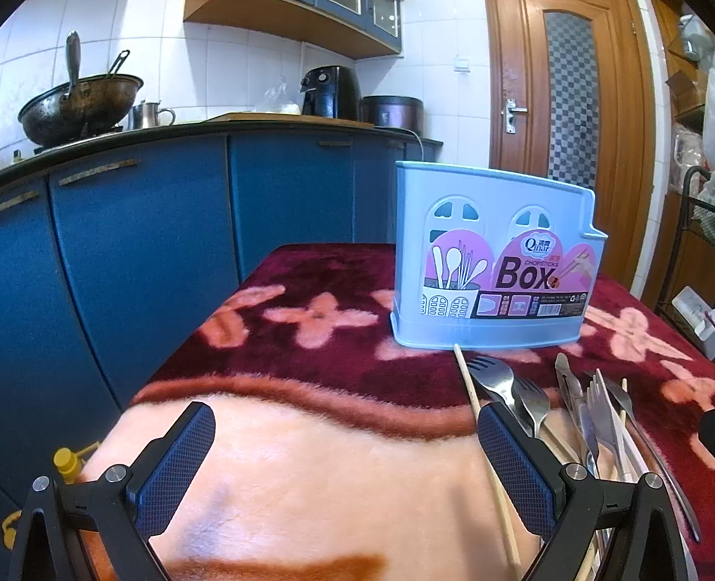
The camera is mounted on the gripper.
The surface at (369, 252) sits 0.467 m from the camera.
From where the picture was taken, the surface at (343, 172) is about 0.941 m away.
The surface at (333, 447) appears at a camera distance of 0.145 m.
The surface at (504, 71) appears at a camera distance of 1.146 m.
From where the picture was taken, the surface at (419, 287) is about 0.232 m away.
